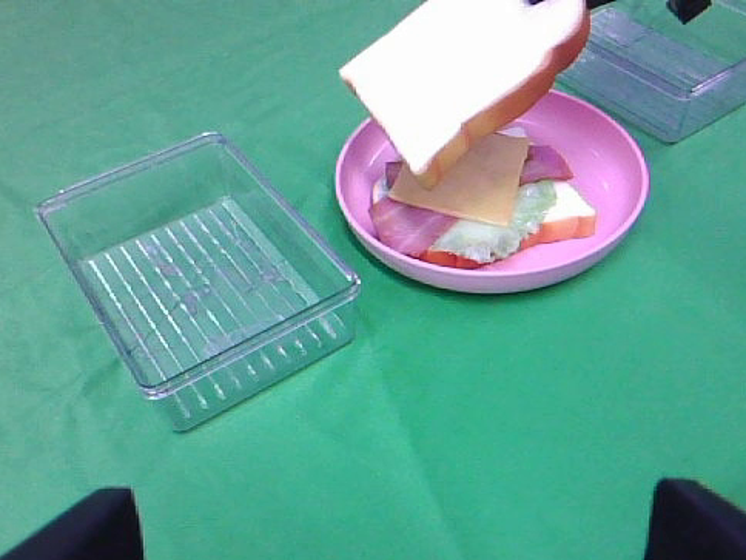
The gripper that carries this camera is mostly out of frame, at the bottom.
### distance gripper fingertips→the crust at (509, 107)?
About 32.8cm straight-line.

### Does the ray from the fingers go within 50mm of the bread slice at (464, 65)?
No

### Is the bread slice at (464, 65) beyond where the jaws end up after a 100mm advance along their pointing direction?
Yes

